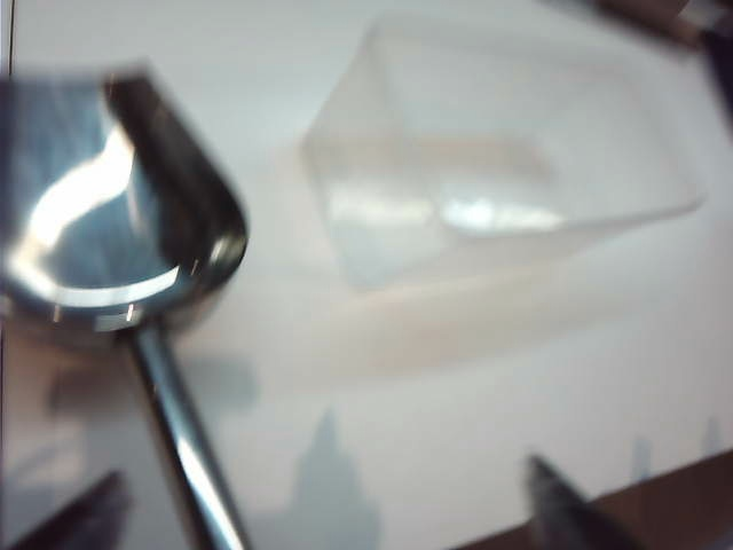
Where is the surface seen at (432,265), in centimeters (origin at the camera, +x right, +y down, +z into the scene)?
(3.4, -0.7, 31.2)

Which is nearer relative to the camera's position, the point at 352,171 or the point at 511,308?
the point at 352,171

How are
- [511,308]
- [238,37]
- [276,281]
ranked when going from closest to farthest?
[276,281] < [238,37] < [511,308]

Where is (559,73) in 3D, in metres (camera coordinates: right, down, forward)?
(0.143, -0.158, 0.407)

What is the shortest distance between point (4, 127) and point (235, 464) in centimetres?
19.2

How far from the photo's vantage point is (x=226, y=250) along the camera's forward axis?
252 millimetres

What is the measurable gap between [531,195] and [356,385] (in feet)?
0.90

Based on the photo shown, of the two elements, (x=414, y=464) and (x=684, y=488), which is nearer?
(x=414, y=464)

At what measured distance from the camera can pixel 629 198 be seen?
448mm

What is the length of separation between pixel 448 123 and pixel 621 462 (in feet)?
1.01

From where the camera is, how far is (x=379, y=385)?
0.32m

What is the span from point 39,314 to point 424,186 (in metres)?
0.18

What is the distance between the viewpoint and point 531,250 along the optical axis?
0.38 meters

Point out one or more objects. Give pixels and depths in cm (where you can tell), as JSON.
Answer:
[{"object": "box", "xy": [504, 172], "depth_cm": 47.4}, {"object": "scoop bowl", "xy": [116, 219]}]

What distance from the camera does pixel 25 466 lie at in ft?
0.70

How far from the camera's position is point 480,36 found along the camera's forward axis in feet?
1.79

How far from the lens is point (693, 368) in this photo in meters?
0.53

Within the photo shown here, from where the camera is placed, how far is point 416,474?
1.026 feet
